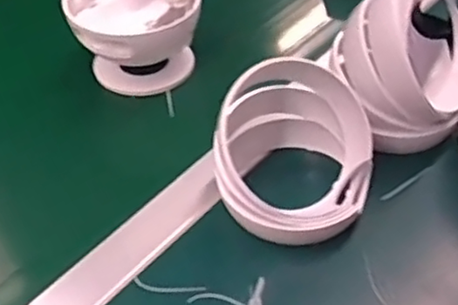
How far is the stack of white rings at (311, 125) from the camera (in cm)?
48.9
